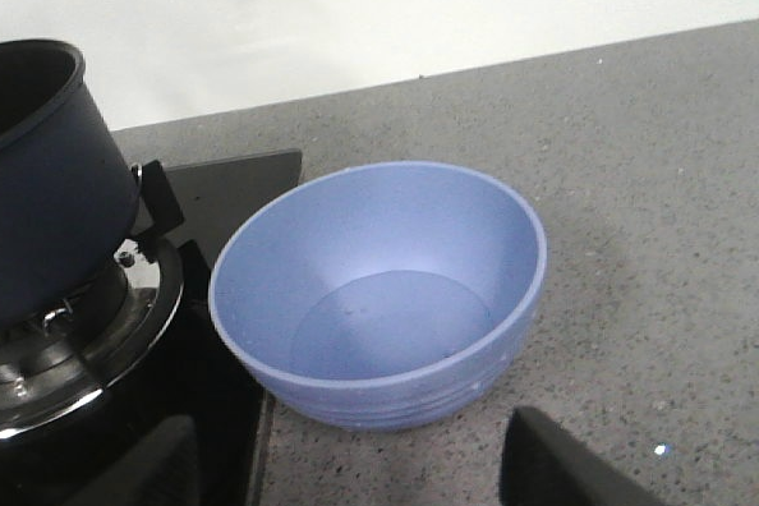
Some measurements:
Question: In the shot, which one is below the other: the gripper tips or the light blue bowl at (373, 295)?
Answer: The gripper tips

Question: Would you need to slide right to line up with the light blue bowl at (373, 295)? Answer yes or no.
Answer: Yes

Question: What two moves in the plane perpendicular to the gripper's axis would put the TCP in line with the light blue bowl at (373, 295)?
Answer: Right: 0.5 inches; down: 2.2 inches

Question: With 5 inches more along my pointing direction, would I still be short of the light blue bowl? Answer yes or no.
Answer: Yes

